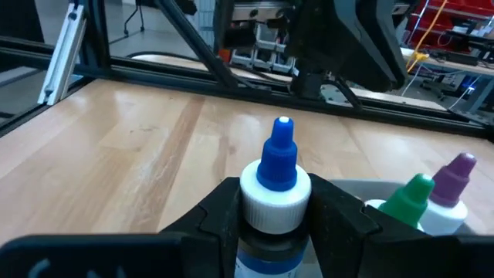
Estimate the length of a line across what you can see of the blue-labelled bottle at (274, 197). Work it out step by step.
Actual size ≈ 2.3 cm
Endpoints: (242, 196), (308, 199)
Size in pixels = √((308 - 242)² + (199 - 196)²) = 66 px
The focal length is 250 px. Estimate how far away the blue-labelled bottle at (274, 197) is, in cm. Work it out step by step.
Distance from the camera = focal length · actual size / size in pixels = 250 · 2.3 / 66 = 8.7 cm
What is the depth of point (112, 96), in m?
0.37
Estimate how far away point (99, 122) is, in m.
0.30
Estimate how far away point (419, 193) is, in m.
0.09
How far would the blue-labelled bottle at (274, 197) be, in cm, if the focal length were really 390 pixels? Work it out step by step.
Distance from the camera = focal length · actual size / size in pixels = 390 · 2.3 / 66 = 13.6 cm
